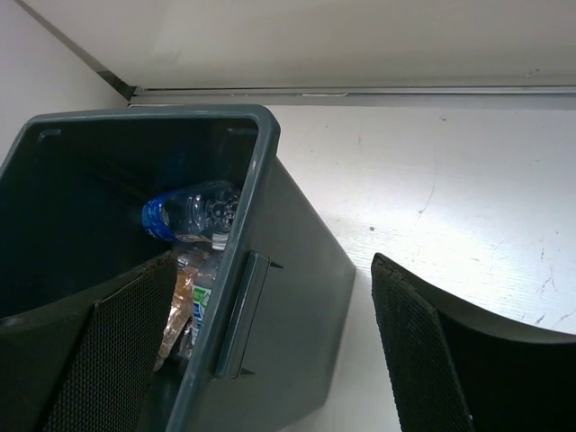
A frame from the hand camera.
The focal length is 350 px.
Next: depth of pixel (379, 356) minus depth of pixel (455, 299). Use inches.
~14.7 inches.
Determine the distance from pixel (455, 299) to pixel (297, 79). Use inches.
~26.0 inches.
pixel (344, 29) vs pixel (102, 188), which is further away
Pixel (344, 29).
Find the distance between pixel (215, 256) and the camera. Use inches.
~18.6 inches.
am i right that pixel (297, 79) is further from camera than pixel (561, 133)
Yes.
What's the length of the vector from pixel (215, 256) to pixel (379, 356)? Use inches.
~10.1 inches.
